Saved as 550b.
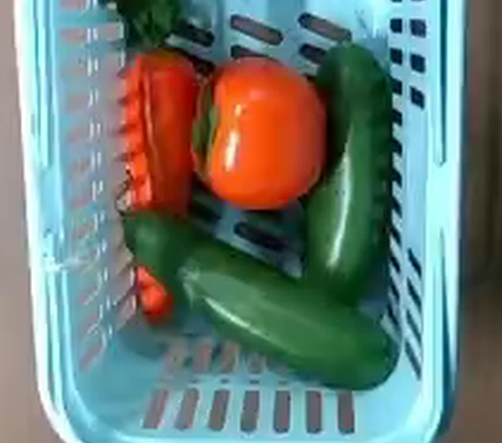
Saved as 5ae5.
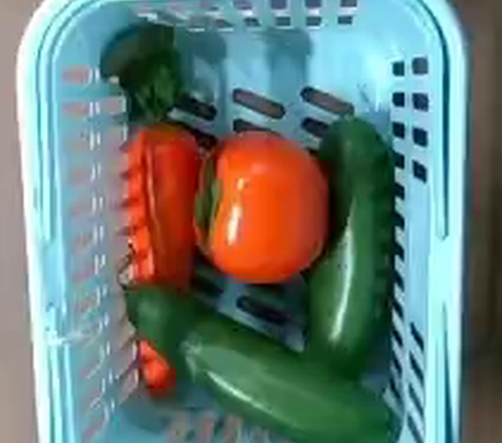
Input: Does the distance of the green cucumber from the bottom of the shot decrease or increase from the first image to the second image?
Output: Decrease
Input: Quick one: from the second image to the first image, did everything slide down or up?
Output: Up
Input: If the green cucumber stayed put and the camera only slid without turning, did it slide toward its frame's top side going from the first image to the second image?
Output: Yes
